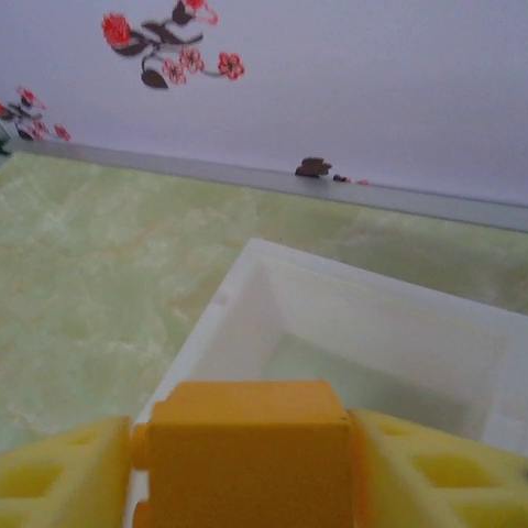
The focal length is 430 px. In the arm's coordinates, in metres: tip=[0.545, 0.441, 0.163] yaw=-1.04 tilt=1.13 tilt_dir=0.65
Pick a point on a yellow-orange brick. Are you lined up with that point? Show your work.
Yellow-orange brick: pixel (249, 451)
Where the gripper would land if it went straight down: (236, 432)
Offset right in the picture: about 0.004 m
Offset up in the picture: about -0.007 m
Picture right, in the arm's axes = (cos(yaw), sin(yaw)) = (cos(-1.04), sin(-1.04)) = (0.506, -0.862)
Picture up, in the arm's axes = (-sin(yaw), cos(yaw)) = (0.862, 0.506)
Move = offset right * picture right + offset up * picture up = 0.004 * (0.506, -0.862) + (-0.007) * (0.862, 0.506) = (-0.004, -0.007) m
Target = tip + move = (0.545, 0.441) + (-0.004, -0.007) = (0.541, 0.434) m
Length of the move = sqrt((-0.004)^2 + (-0.007)^2) = 0.008 m
Lined up (within 0.02 m)? 0.008 < 0.02, so yes
